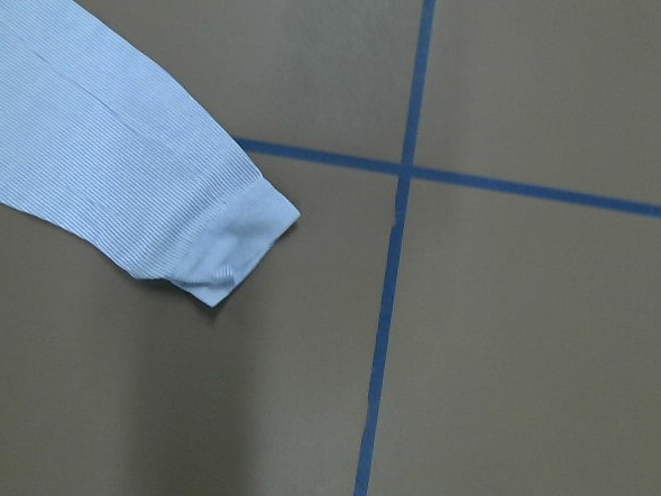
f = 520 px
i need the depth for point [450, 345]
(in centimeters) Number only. 40.5
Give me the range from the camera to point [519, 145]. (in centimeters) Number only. 42.0
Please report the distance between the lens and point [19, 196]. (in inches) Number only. 15.6
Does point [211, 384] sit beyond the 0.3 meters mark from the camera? Yes.
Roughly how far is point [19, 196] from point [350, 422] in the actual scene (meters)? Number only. 0.307
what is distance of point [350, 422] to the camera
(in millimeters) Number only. 396
